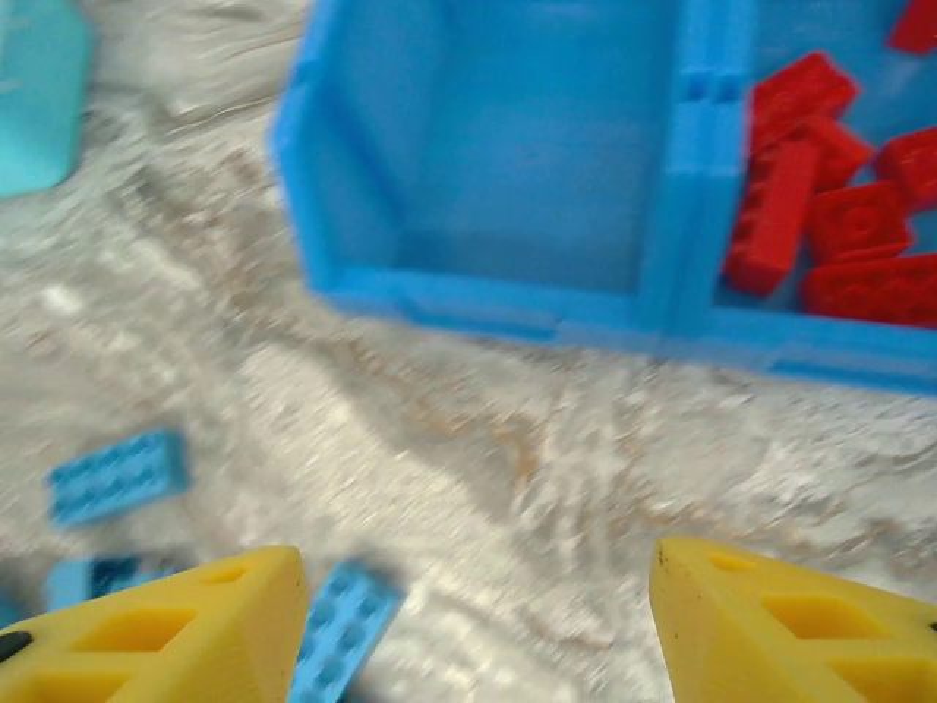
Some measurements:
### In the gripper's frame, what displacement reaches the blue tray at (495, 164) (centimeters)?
It's 1.4 centimeters to the right, 3.1 centimeters up and 25.9 centimeters forward.

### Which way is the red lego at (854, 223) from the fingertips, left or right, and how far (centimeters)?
That's 17.0 centimeters to the right.

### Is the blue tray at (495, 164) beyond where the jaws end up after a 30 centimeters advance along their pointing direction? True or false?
False

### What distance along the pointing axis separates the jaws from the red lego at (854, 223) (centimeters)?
It's 18.2 centimeters.

